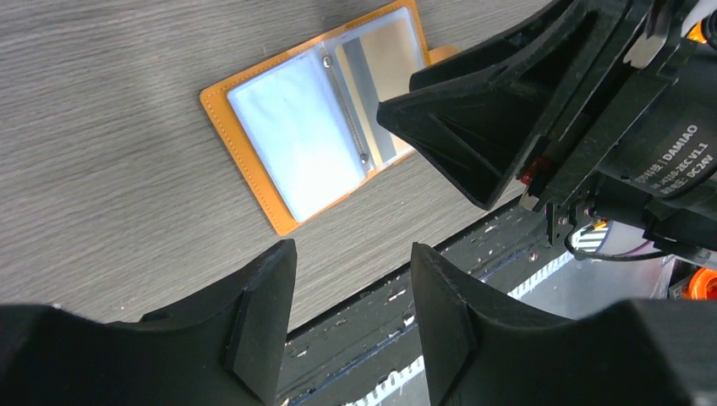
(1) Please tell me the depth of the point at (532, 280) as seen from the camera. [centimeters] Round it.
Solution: 44 centimeters
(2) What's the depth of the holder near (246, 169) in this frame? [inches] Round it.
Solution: 9 inches
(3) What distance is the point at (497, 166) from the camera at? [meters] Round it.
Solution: 0.16 meters
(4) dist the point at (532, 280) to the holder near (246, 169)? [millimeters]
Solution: 373 millimeters
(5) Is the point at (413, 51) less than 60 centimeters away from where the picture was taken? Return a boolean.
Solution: true
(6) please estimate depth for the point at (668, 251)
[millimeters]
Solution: 373 millimeters
